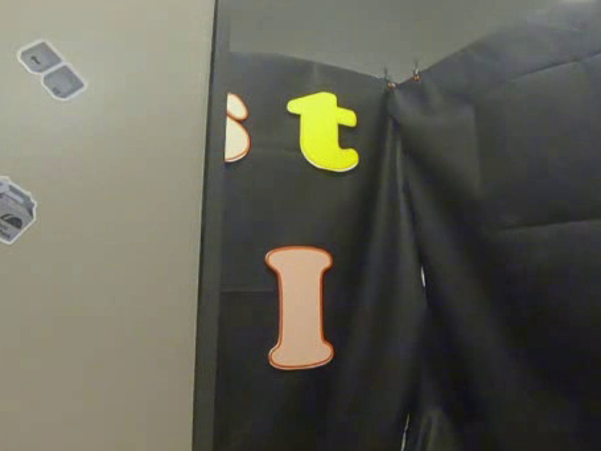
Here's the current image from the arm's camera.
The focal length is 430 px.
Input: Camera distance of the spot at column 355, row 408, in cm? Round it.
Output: 92 cm or so.
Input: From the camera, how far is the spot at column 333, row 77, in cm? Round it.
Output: Depth: 116 cm.
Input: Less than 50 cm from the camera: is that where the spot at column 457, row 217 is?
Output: Nope
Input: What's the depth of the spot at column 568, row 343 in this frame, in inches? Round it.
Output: Around 23 in.
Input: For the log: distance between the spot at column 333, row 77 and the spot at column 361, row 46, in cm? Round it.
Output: The distance is about 21 cm.
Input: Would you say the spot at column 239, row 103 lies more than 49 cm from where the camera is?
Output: Yep
